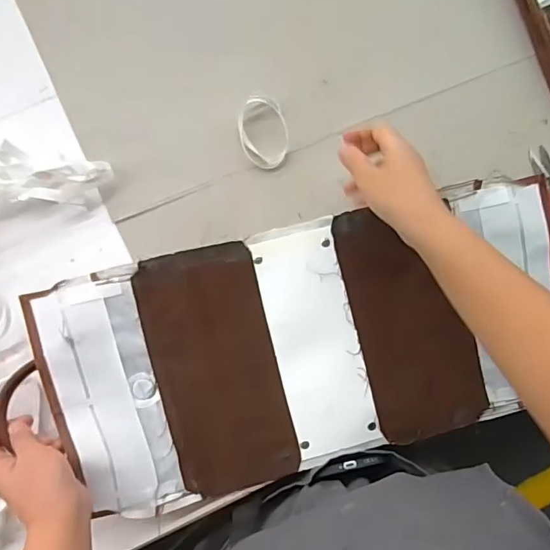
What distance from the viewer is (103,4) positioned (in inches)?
22.49

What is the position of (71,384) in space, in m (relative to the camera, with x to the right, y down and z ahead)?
(-0.191, 0.106, 0.471)

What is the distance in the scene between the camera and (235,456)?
1.581 ft

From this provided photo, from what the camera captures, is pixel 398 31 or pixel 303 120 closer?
pixel 303 120

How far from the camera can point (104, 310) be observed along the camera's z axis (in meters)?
0.49

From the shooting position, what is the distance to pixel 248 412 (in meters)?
0.49

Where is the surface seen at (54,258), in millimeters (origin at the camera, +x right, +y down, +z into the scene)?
(-222, -13, 522)

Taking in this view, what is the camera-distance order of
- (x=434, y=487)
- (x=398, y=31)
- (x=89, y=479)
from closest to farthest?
(x=434, y=487)
(x=89, y=479)
(x=398, y=31)

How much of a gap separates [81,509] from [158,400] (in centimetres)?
12.4

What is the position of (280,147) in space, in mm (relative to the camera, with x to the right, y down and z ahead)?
(8, -130, 526)

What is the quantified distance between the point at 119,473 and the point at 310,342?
22.3 centimetres

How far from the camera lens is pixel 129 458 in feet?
1.51

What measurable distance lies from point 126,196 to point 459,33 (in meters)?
0.41

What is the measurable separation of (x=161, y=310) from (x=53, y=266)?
4.72 inches

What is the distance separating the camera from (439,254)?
367 mm

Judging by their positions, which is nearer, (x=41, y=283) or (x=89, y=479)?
(x=89, y=479)

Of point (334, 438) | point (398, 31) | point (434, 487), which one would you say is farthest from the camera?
point (398, 31)

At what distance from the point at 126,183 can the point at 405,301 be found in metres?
0.32

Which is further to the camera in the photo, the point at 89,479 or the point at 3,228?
the point at 3,228

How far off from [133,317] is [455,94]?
427mm

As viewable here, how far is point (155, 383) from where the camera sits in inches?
19.59

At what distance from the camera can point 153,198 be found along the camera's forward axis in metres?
0.54

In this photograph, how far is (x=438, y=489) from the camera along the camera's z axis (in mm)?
265
